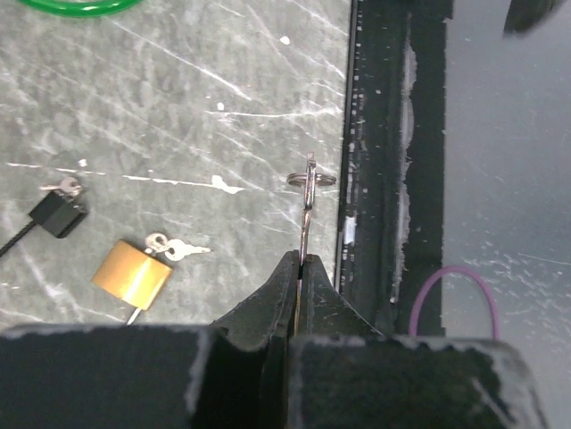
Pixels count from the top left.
* **width (the padlock) (cm):** 5.6
